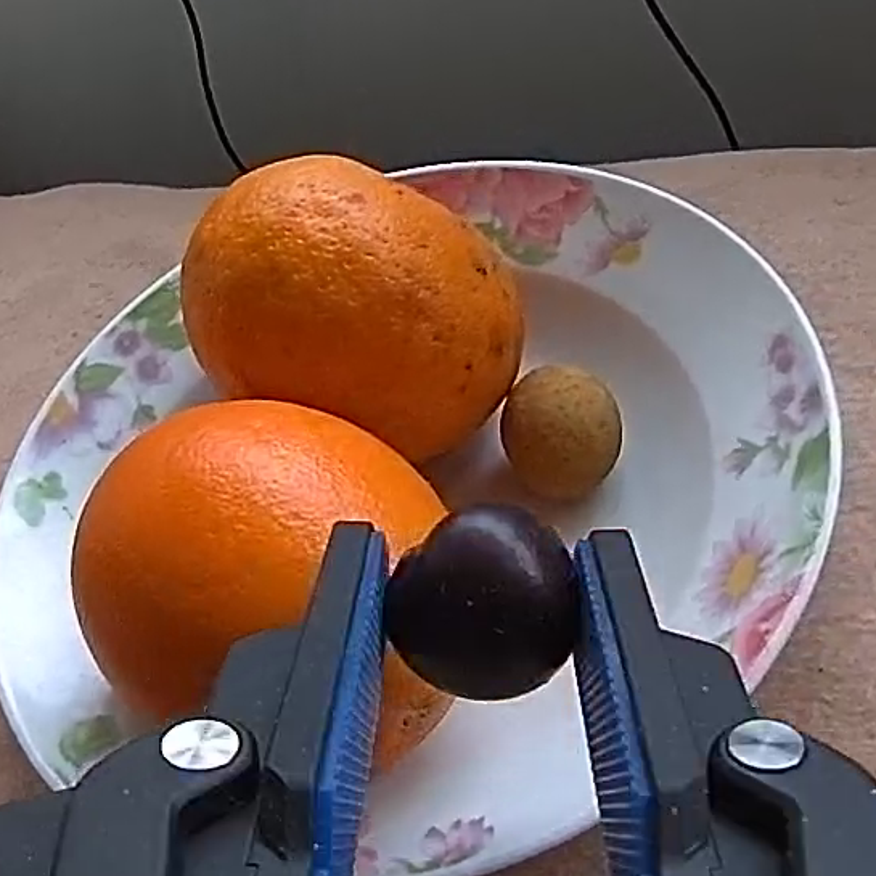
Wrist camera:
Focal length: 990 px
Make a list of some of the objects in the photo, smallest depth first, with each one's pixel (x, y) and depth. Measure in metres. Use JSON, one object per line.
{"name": "orange fruit", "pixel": [209, 529], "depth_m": 0.141}
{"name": "orange fruit", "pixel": [335, 285], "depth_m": 0.178}

